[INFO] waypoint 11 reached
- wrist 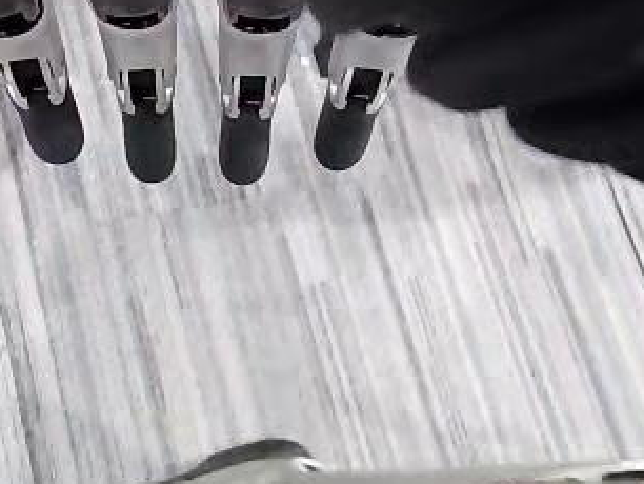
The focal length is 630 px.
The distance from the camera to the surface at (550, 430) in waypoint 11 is 65.9 centimeters.
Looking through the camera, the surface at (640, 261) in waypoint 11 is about 74.4 centimeters away.
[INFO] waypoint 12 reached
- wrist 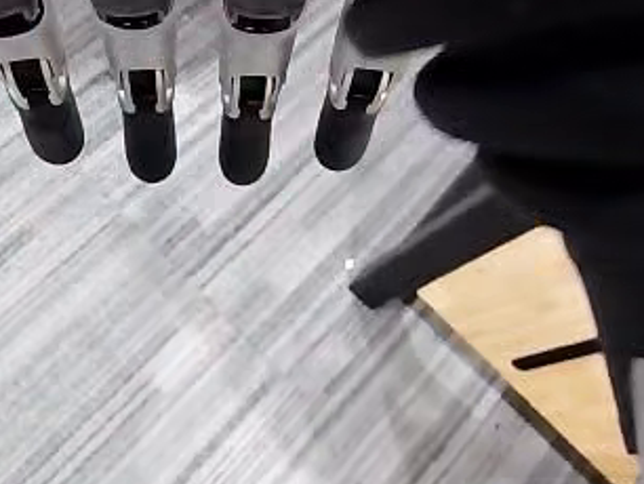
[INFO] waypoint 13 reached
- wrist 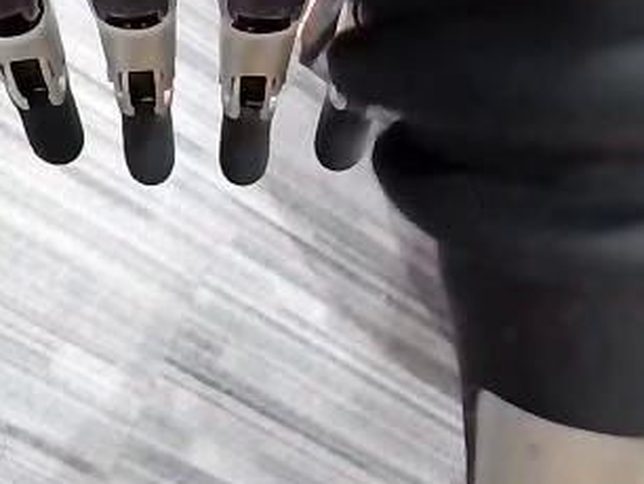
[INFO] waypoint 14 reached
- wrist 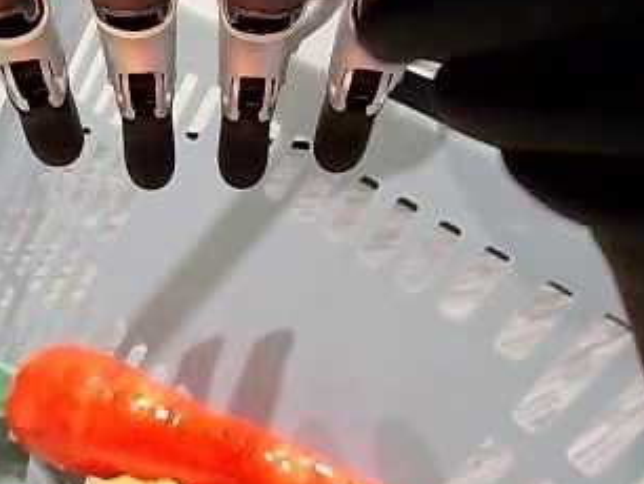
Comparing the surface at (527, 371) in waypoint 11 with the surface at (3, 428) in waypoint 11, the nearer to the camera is the surface at (3, 428) in waypoint 11.
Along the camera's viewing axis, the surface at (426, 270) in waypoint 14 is 19.4 centimeters out.
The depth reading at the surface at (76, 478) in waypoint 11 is 52.1 centimeters.
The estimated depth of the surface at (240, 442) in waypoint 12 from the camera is 57.9 centimeters.
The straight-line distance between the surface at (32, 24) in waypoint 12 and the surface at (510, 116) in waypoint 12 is 10.5 centimeters.
